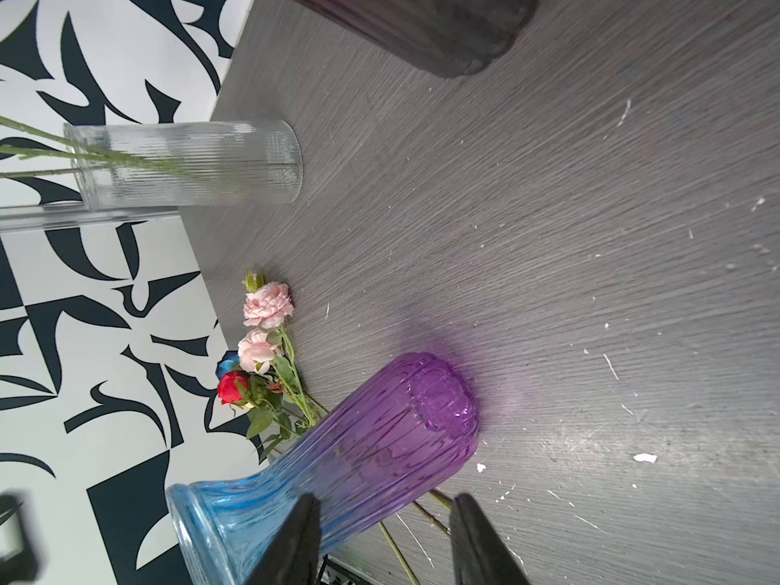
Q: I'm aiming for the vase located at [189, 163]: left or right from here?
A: left
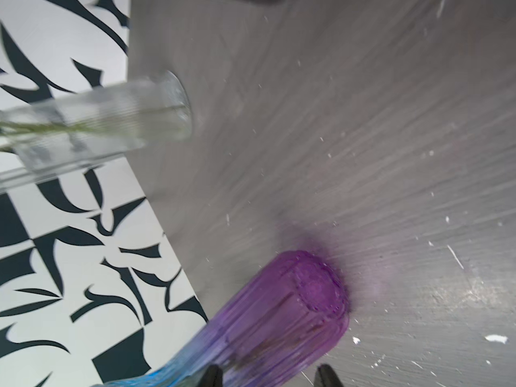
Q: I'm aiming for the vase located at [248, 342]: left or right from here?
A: left
